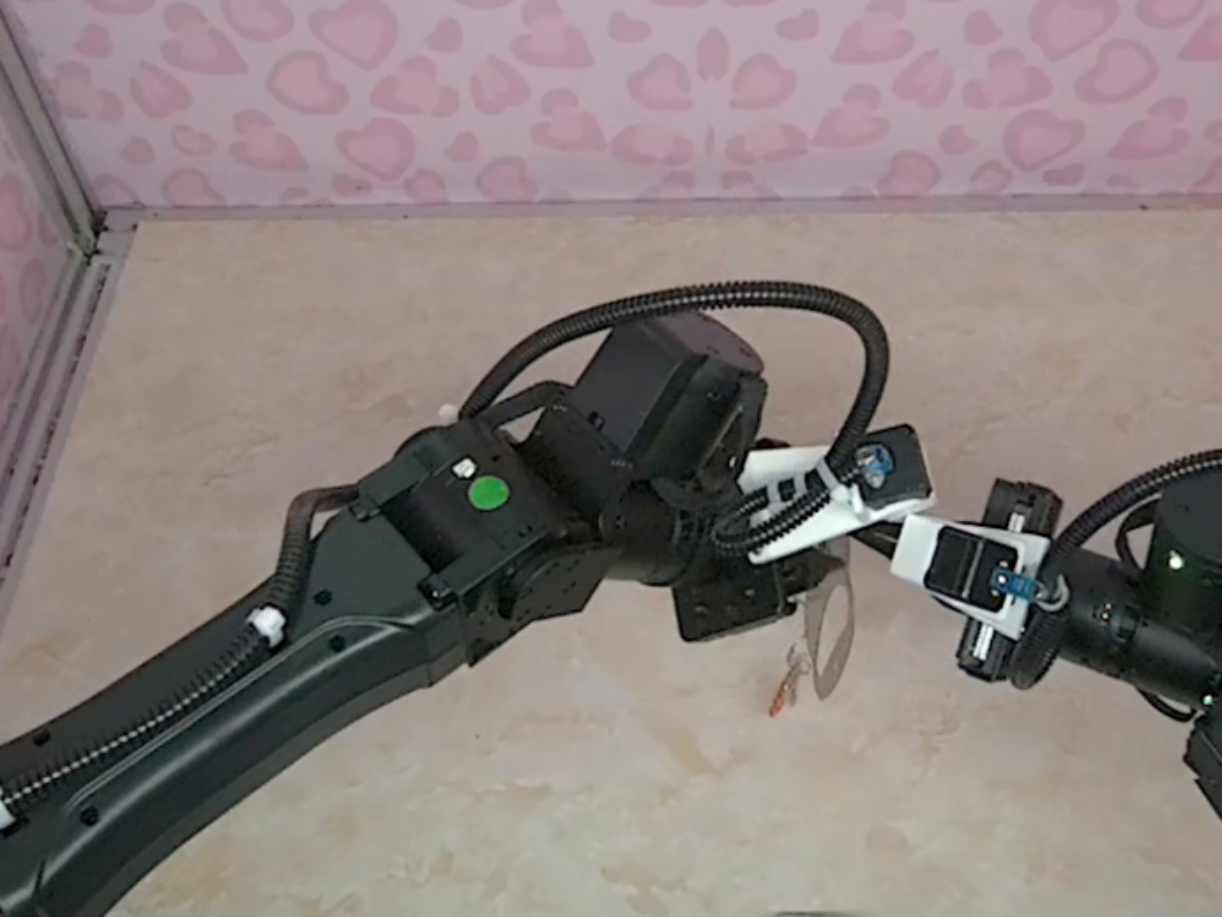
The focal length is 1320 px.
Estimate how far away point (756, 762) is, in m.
0.904
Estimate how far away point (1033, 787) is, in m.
0.889
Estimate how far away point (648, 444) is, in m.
0.546
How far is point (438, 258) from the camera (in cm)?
119.8
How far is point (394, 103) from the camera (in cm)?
116.6
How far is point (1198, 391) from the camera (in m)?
1.100
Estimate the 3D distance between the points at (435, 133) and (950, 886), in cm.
74.3
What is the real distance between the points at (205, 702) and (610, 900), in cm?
48.2
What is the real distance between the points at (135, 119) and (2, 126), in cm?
10.7
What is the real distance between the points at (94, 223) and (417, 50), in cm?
37.0
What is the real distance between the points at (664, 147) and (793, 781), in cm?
57.1
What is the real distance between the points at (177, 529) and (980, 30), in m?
0.770
